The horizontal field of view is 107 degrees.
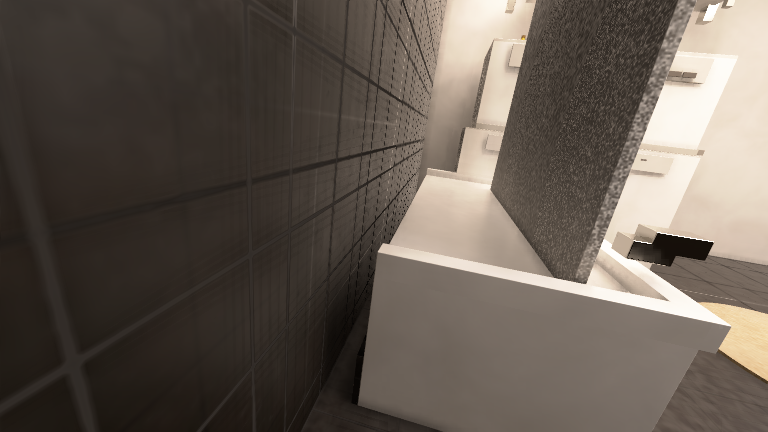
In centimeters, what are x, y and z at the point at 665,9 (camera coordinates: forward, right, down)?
(53.8, 53.2, -39.0)

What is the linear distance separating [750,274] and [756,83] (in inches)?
61.17

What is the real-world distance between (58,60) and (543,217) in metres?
1.063

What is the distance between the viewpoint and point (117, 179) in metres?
0.214

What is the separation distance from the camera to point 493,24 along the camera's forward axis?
2570 millimetres

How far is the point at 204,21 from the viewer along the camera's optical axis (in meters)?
0.261

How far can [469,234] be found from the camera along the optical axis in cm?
104.3

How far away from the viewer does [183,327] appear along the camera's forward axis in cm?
30.2

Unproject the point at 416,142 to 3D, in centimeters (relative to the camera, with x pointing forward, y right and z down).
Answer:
(225.9, 25.8, -58.4)

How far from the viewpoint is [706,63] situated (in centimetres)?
174.1

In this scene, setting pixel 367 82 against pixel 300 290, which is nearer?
pixel 300 290

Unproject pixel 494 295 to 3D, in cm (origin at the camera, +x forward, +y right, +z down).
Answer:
(65.3, 25.4, 18.2)

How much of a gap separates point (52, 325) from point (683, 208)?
3.886 m

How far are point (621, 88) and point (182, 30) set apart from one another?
81.2 cm

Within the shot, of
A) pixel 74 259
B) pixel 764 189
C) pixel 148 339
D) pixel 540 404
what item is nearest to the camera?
pixel 74 259

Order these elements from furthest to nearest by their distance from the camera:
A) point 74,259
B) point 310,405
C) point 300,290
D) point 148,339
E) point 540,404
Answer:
1. point 310,405
2. point 540,404
3. point 300,290
4. point 148,339
5. point 74,259

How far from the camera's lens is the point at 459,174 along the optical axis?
2239 mm

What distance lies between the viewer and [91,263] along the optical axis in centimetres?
20.7

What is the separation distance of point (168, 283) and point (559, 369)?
2.599 feet

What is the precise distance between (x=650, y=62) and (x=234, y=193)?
0.777 meters

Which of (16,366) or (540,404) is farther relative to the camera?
(540,404)

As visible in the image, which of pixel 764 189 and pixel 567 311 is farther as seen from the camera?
pixel 764 189

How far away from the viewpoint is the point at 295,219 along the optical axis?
504 millimetres
